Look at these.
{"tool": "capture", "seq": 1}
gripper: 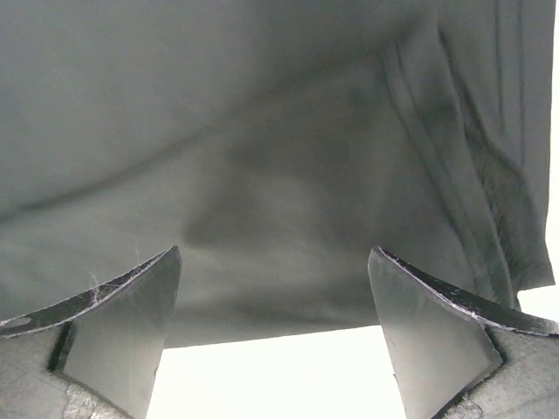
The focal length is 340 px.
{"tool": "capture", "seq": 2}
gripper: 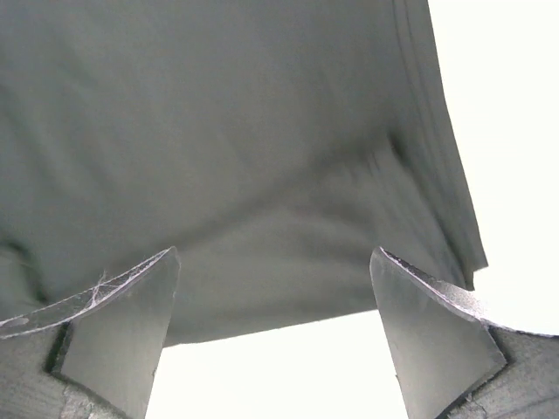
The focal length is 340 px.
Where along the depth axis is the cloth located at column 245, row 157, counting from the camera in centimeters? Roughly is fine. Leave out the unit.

25

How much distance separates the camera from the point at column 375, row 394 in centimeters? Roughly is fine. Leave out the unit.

27

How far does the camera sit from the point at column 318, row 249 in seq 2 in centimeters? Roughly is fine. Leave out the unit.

26

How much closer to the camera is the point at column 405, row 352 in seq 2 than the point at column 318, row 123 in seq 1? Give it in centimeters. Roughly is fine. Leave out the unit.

3

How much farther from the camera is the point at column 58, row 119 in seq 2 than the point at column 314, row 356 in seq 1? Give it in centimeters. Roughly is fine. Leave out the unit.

10

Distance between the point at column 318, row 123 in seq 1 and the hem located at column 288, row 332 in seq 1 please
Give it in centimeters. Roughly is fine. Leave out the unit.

11

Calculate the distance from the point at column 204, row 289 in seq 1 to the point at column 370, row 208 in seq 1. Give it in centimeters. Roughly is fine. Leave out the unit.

10

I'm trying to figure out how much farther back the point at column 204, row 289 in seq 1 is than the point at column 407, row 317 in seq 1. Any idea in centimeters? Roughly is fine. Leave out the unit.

8

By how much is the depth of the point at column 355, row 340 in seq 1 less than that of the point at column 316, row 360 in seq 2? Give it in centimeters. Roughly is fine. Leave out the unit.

10

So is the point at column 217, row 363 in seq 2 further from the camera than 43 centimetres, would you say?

no

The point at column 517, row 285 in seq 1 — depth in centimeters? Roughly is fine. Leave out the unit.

15

